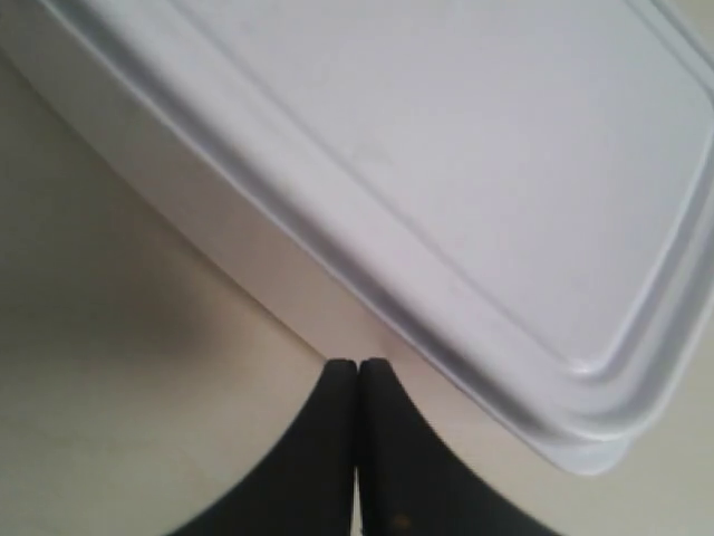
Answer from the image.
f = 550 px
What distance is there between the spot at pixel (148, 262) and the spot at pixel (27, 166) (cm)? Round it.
approx. 4 cm
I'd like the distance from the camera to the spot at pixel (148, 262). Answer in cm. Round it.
approx. 15 cm
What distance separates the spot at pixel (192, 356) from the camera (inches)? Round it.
approx. 6 in
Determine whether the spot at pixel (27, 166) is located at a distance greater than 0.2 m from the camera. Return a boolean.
false
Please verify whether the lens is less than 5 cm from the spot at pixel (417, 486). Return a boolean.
false
